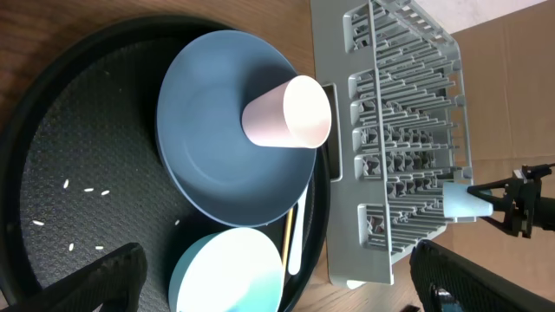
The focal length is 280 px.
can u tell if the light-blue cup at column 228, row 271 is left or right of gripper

Left.

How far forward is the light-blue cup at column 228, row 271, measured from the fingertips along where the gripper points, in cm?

14.8 centimetres.

